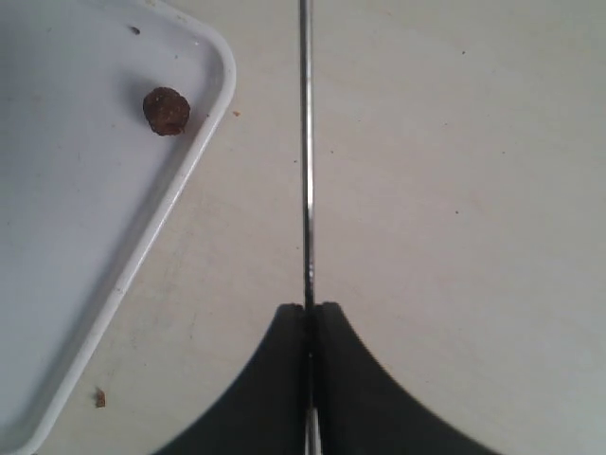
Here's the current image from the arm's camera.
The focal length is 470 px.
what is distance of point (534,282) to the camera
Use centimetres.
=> 24.0 centimetres
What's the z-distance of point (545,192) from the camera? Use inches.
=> 9.6 inches
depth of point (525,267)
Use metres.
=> 0.241 metres
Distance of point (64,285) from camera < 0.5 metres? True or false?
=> true
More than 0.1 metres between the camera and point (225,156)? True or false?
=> true
